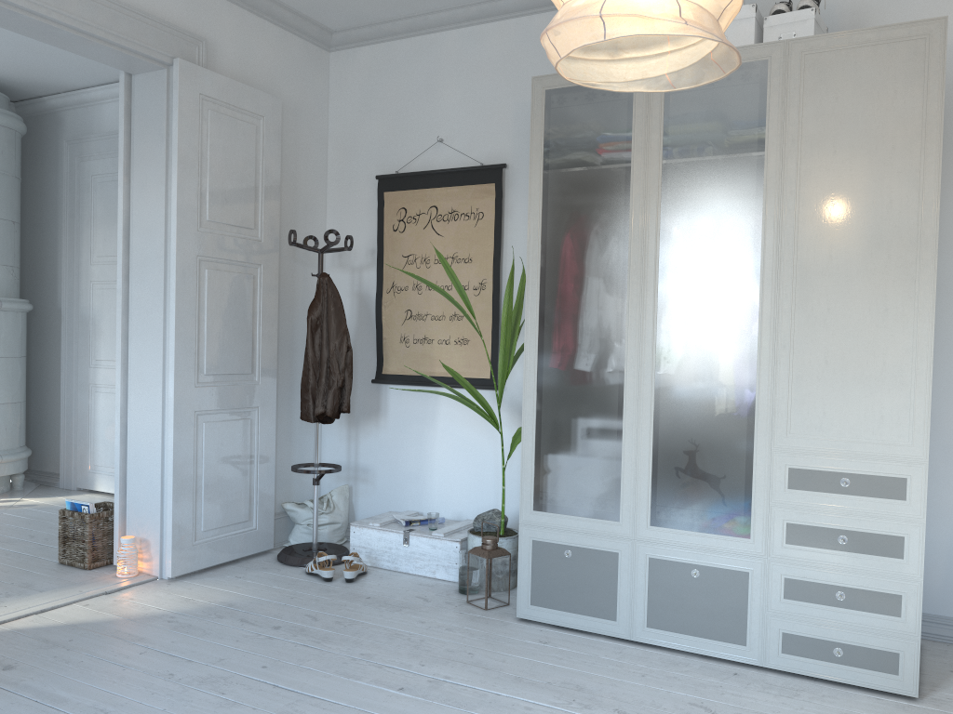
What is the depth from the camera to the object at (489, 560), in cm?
353.9
